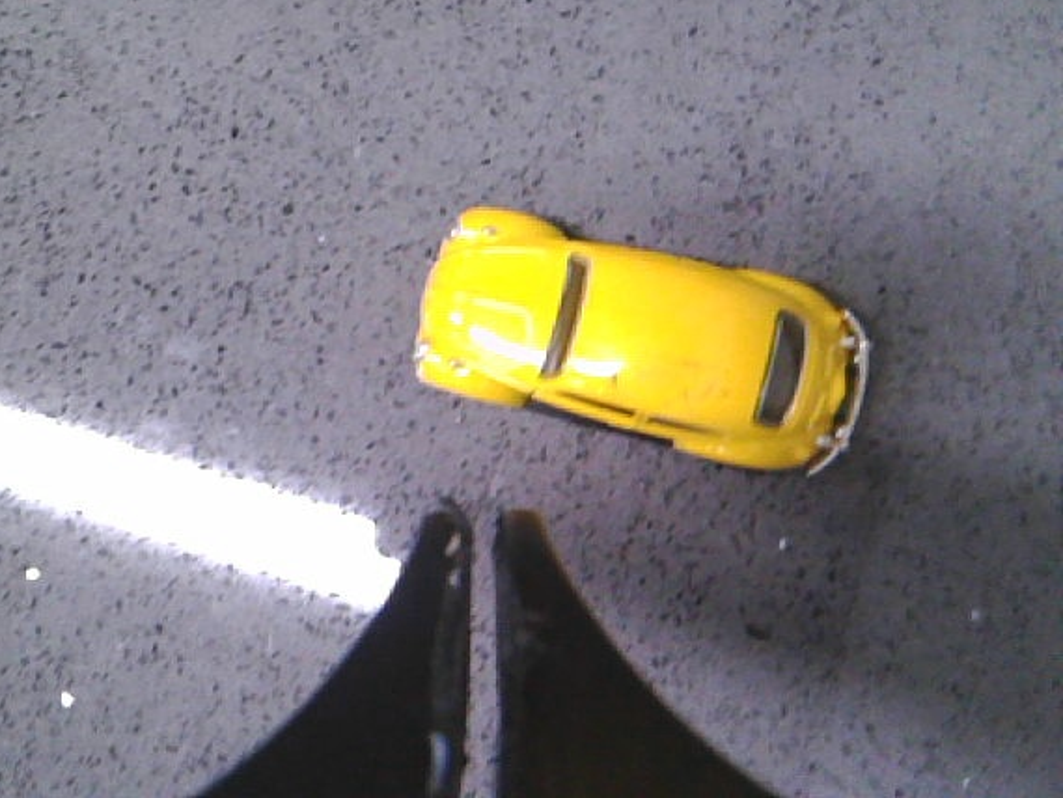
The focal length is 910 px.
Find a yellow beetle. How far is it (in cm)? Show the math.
Pixel: (720, 360)
Edge pixels: (426, 290), (861, 395)
Size in pixels = √((861 - 426)² + (395 - 290)²) = 447 px
True size ≈ 10.9 cm
Depth = focal length × true size / size in pixels = 910 × 10.9 / 447 = 22.2 cm
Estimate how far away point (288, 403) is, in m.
0.249
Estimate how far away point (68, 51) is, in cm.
26.5
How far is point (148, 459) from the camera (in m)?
0.251
